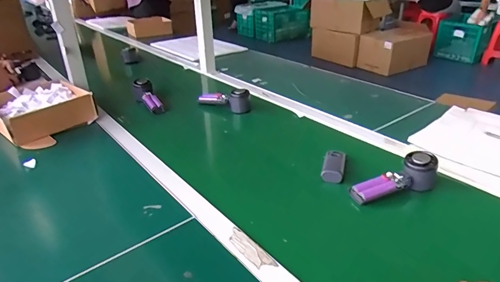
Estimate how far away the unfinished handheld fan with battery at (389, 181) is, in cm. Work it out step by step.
Endpoints: (350, 188), (437, 169)
Physical size ≈ 16.0 cm
Size in pixels = √((437 − 350)² + (188 − 169)²) = 89 px
Focal length ≈ 360 px
Distance = focal length × physical size / size in pixels = 360 × 16.0 / 89 = 64.7 cm
